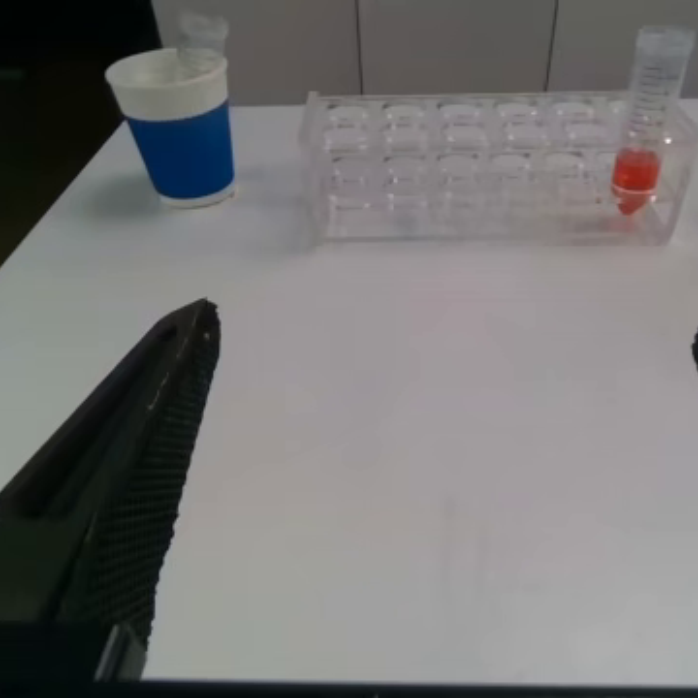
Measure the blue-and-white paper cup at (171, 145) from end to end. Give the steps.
Real size ≈ 11.0 cm
Endpoints: (164, 49), (176, 205)
Size in pixels = √((176 - 164)² + (205 - 49)²) = 156 px
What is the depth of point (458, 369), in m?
0.326
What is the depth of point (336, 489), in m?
0.272
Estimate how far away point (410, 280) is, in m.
0.386
